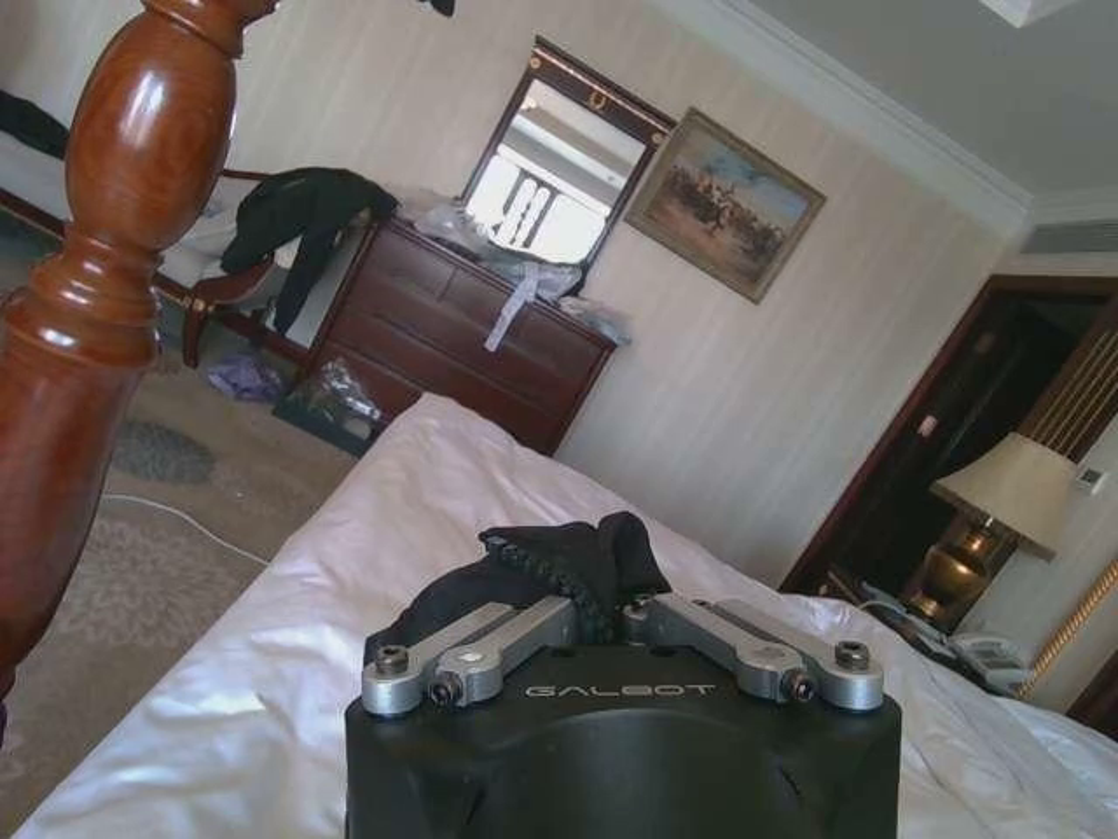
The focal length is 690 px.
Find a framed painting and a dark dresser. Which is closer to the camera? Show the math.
Framed painting: pixel (717, 201), depth ≈ 338.0 cm
Dark dresser: pixel (413, 315), depth ≈ 296.1 cm
Compare the depths: 296.1 < 338.0
Answer: dark dresser
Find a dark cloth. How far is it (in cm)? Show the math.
Location: (311, 201)
Edges: (254, 190), (329, 258)
Size in the image = √((329 − 254)² + (258 − 190)²) = 101 px
Physical size ≈ 39.4 cm
Depth = focal length × physical size ÷ size in the image = 690 × 39.4 ÷ 101 = 269.2 cm
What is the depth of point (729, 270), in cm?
346.4
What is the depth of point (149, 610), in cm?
141.7
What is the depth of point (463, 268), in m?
2.926
